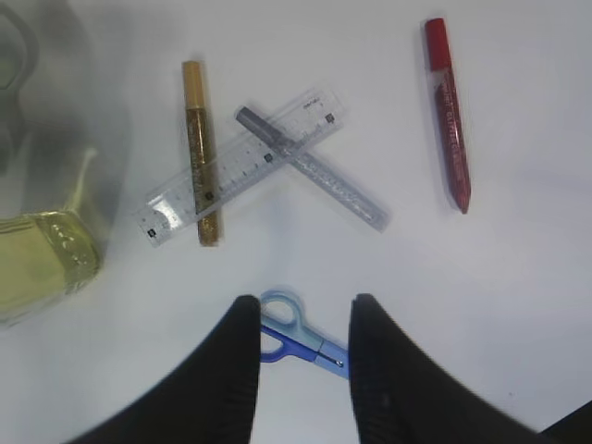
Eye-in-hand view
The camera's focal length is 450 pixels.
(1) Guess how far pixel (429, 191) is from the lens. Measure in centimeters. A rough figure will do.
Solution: The depth is 32 centimeters.
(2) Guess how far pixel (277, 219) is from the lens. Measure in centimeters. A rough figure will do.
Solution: The depth is 33 centimeters.
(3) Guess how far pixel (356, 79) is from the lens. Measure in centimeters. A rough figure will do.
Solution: The depth is 32 centimeters.
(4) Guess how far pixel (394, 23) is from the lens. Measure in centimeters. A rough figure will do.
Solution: The depth is 31 centimeters.
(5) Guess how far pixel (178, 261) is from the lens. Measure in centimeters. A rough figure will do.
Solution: The depth is 34 centimeters.
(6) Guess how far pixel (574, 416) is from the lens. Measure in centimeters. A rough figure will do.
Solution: The depth is 32 centimeters.
